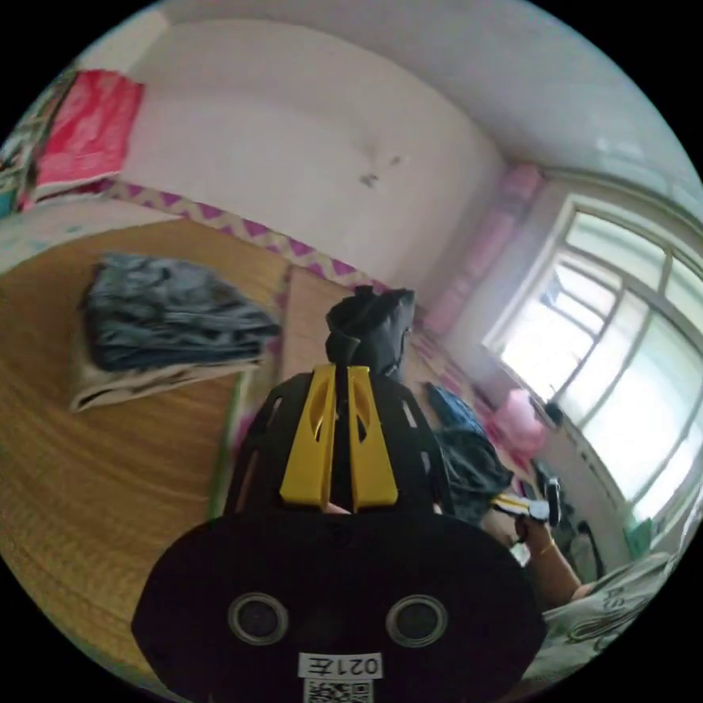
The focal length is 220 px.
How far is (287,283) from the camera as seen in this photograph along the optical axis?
113.7 centimetres

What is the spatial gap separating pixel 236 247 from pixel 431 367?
1.433 metres

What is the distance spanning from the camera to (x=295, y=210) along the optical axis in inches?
57.22

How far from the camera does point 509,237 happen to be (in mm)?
1563

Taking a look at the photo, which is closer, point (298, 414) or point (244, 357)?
point (298, 414)

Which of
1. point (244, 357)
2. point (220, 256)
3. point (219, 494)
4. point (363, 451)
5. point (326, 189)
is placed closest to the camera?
point (363, 451)

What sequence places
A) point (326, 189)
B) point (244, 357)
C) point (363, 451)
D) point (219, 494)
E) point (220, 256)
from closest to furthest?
point (363, 451) < point (219, 494) < point (244, 357) < point (220, 256) < point (326, 189)

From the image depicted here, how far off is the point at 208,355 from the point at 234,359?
6.2 centimetres

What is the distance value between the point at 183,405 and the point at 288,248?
1.563 metres

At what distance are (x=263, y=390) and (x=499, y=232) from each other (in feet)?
7.159

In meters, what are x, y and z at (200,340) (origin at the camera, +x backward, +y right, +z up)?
(-0.340, -0.261, 0.022)

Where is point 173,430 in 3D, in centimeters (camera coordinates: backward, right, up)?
(-26.6, -26.9, -11.5)

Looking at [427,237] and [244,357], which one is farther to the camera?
[427,237]

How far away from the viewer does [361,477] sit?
6.5 centimetres

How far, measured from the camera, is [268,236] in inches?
59.01

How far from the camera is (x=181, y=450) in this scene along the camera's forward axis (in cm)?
25.1

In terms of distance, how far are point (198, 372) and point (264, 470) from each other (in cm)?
38.9

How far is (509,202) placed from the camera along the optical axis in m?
1.519

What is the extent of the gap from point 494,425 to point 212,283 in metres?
1.452

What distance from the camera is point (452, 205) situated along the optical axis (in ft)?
5.448

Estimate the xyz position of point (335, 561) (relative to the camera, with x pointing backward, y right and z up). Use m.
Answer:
(-0.038, -0.003, -0.048)

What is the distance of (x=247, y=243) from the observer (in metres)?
1.407

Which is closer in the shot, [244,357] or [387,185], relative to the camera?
[244,357]
